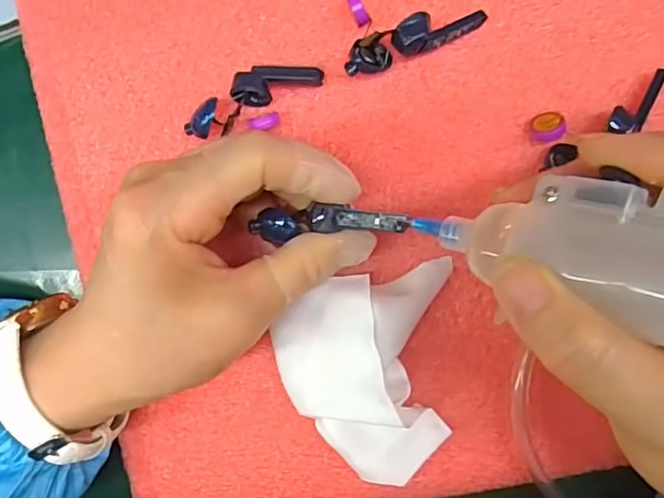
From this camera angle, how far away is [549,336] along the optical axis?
143 millimetres

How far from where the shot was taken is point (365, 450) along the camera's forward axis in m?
0.228

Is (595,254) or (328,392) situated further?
(328,392)

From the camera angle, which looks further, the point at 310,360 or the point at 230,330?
the point at 310,360

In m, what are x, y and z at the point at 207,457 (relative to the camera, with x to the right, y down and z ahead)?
(-0.053, 0.089, 0.248)

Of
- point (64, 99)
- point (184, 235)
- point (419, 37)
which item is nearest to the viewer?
point (184, 235)

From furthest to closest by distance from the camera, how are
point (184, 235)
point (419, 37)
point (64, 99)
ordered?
point (64, 99) → point (419, 37) → point (184, 235)

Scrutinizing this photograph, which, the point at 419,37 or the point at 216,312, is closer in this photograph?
the point at 216,312

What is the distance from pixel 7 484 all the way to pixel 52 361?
49mm

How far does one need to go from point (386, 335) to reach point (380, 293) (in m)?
0.016

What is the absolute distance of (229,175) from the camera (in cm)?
17.3

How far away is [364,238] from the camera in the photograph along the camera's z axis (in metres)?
0.205

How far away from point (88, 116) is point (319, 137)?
0.316 feet

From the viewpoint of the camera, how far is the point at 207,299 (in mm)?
182

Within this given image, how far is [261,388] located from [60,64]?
15.8 centimetres

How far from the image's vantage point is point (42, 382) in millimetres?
197

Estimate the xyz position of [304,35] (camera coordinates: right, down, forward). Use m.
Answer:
(-0.011, -0.084, 0.227)

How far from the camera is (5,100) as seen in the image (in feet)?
0.813

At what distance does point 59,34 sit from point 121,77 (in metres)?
0.032

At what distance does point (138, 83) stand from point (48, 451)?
14.3 centimetres

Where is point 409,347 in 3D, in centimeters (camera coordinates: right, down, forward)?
(3.1, 4.0, 23.7)

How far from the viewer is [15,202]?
25.3 cm

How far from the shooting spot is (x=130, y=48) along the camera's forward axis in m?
0.233
